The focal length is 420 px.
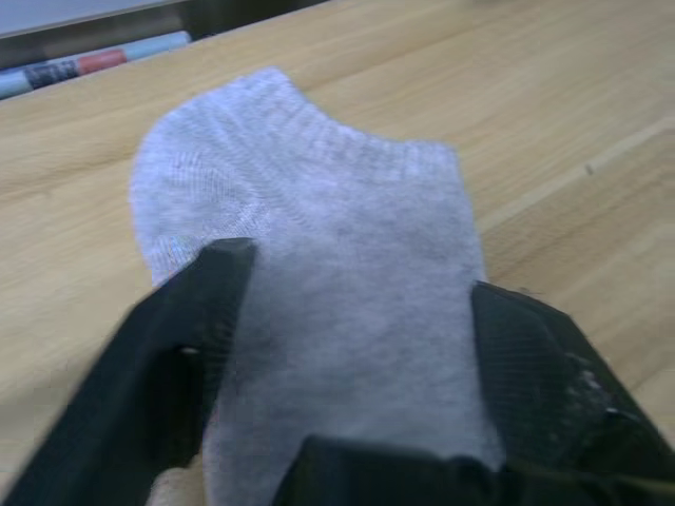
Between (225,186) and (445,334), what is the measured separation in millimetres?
68

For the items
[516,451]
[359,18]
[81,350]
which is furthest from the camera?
[359,18]

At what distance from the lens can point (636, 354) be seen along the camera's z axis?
0.110 m

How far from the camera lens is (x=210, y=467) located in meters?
0.082

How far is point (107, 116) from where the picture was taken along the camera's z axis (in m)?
0.135

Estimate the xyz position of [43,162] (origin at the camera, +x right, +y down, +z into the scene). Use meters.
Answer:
(-0.092, -0.028, 0.129)

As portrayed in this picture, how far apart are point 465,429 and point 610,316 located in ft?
0.196

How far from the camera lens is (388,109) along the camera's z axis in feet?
0.468

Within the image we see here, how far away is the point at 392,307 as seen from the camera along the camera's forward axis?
0.097 m

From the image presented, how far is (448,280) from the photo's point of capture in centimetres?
10.2

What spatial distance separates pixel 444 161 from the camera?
0.403ft

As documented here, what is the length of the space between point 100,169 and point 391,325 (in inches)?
3.93

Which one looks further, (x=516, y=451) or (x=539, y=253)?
(x=539, y=253)

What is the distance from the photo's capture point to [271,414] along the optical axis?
86 mm

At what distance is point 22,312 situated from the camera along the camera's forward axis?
113mm

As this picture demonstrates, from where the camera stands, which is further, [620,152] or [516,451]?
[620,152]

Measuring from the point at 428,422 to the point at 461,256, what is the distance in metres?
0.042

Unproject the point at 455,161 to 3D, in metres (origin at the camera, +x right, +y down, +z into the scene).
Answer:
(0.035, -0.027, 0.124)

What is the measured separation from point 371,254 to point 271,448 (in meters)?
0.049

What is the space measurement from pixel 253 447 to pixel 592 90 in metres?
0.162

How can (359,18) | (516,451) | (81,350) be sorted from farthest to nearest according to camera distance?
(359,18), (81,350), (516,451)

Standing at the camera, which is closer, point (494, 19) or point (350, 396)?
point (350, 396)

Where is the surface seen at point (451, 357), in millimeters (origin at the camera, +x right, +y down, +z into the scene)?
(26, 23, 93)
